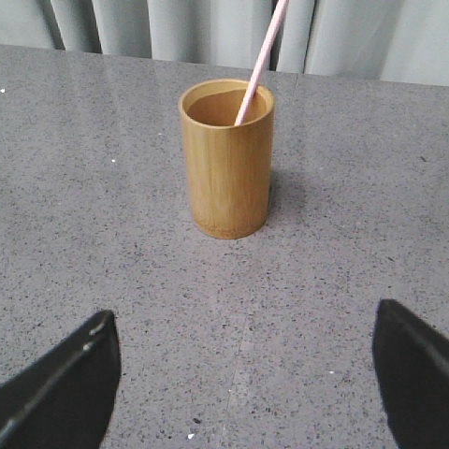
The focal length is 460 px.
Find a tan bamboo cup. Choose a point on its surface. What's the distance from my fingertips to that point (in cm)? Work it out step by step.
Where the fingertips would meet: pixel (254, 340), depth ≈ 11.7 cm
Tan bamboo cup: pixel (228, 156), depth ≈ 37.4 cm
Forward = object depth - fingertip depth = 37.4 - 11.7 = 25.7 cm
Right of the fingertips ≈ -1.5 cm
Down from the fingertips ≈ -7.8 cm
Straight-line distance = √(forward² + right² + down²) = √(25.7² + (-1.5)² + (-7.8)²) = 26.9 cm
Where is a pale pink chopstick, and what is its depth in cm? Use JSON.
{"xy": [253, 81], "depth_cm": 40.3}
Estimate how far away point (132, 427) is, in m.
0.320
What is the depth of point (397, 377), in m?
0.102
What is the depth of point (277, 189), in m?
0.504
